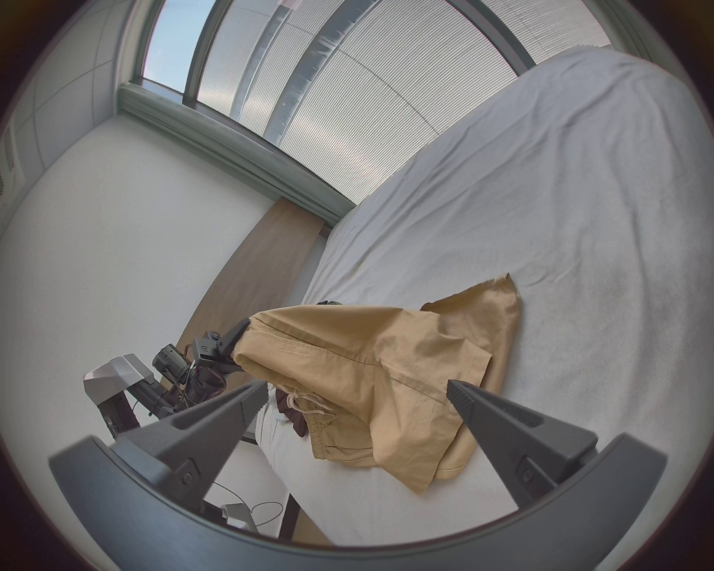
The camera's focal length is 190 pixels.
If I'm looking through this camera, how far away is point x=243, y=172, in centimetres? approx. 115.0 cm
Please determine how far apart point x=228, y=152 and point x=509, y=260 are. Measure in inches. approx. 63.7 in
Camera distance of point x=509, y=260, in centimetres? approx. 23.9 cm
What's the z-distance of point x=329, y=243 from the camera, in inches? approx. 50.2 in
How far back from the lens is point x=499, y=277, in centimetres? approx. 23.3 cm
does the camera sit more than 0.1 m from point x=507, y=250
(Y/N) Y
